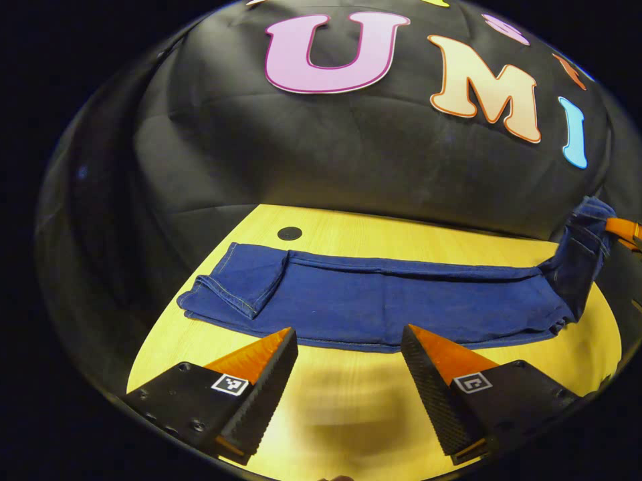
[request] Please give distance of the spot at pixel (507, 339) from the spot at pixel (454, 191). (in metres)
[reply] Around 0.39m
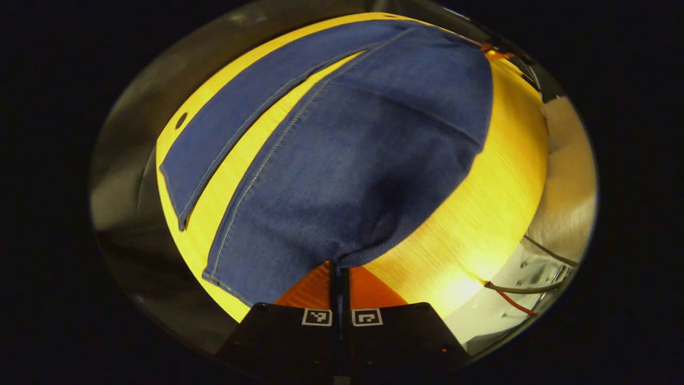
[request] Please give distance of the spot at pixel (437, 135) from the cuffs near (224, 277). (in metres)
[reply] Around 0.28m
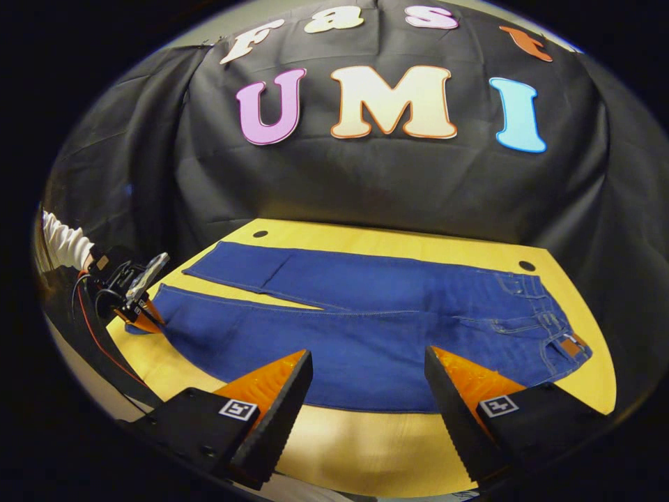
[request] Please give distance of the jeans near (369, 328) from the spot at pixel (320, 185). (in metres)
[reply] Around 0.56m
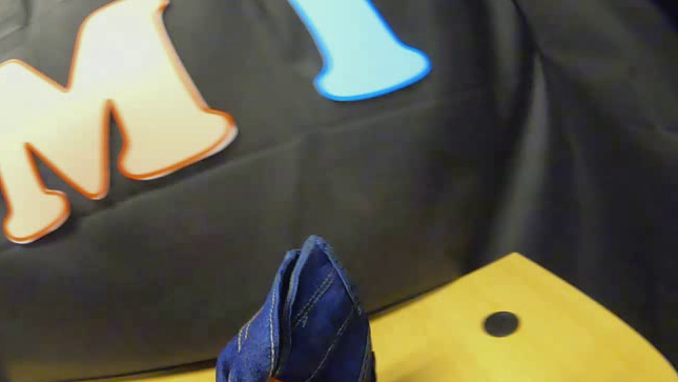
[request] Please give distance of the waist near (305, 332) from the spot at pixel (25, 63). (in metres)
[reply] Around 0.55m
